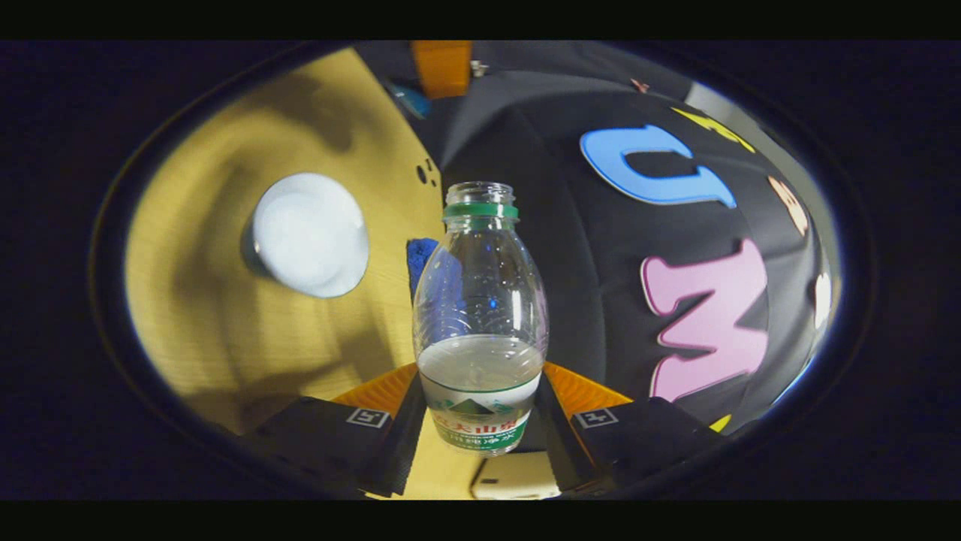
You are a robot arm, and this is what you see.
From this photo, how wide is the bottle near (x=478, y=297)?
Somewhere near 2.4in.

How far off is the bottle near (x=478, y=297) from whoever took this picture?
3.9in or so.

